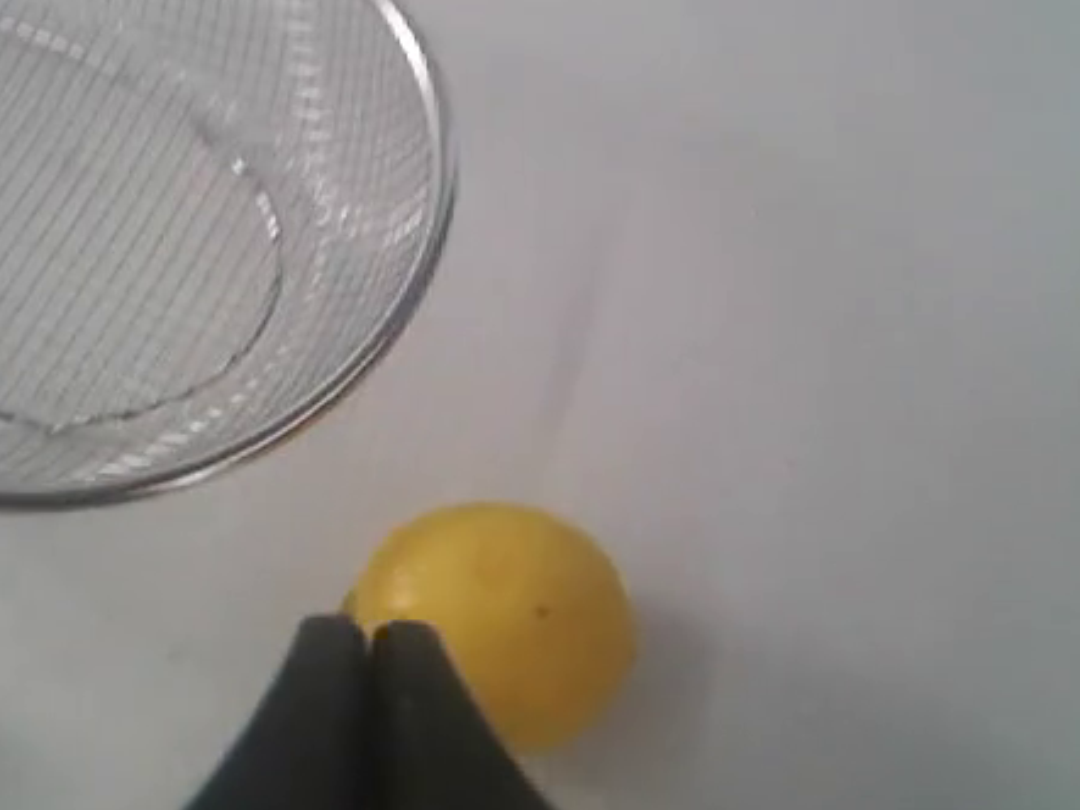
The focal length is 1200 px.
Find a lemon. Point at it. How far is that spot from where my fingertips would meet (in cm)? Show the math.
Where the fingertips would meet: at (381, 730), depth ≈ 12.0 cm
Lemon: at (522, 596), depth ≈ 26.0 cm
Forward = object depth - fingertip depth = 26.0 - 12.0 = 14.0 cm
Right of the fingertips ≈ 3.3 cm
Down from the fingertips ≈ 1.0 cm
Distance = √(forward² + right² + down²) = √(14.0² + 3.3² + 1.0²) = 14.4 cm
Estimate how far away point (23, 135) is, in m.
0.381
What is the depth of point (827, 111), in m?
0.387
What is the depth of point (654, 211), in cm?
37.0
